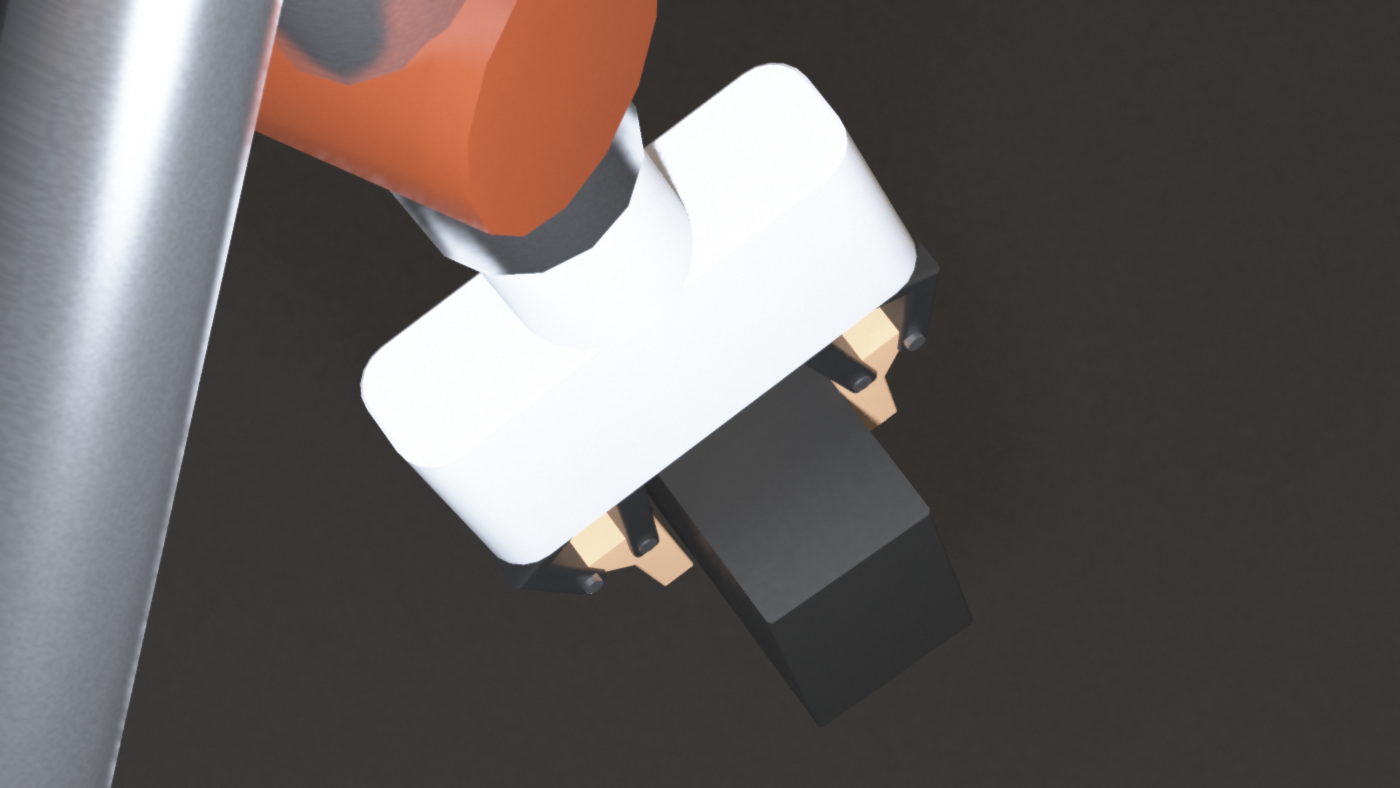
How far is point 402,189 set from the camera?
0.88 metres

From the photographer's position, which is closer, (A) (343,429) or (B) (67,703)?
(B) (67,703)

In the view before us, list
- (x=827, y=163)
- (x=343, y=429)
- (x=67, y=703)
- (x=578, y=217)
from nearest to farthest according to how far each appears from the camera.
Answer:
1. (x=67, y=703)
2. (x=578, y=217)
3. (x=827, y=163)
4. (x=343, y=429)

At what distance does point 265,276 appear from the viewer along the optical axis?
175.4 centimetres

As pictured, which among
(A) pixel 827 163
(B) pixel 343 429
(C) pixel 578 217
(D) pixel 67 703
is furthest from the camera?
(B) pixel 343 429

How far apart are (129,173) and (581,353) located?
226mm

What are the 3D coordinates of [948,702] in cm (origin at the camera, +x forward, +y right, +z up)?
(158.9, 8.1, -10.1)

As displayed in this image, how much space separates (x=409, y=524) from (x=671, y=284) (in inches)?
25.93

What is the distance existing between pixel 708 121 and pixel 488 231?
137mm

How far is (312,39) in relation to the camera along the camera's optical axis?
847 millimetres

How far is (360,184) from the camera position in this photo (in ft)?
5.96

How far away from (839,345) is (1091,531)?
0.63 m

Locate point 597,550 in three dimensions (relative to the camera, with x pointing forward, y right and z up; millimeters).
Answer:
(1081, -23, -35)

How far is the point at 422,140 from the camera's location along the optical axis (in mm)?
862

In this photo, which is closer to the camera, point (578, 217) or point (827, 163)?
point (578, 217)

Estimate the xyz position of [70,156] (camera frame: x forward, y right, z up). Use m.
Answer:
(0.778, -0.101, 0.038)

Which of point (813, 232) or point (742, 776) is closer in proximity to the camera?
point (813, 232)

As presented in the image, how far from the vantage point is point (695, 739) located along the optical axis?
155.3 cm

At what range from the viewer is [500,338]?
1.00 meters

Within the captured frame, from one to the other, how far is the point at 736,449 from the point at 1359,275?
820 millimetres

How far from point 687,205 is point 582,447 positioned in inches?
2.31

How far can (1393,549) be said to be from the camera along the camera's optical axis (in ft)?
5.59

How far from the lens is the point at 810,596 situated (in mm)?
1067
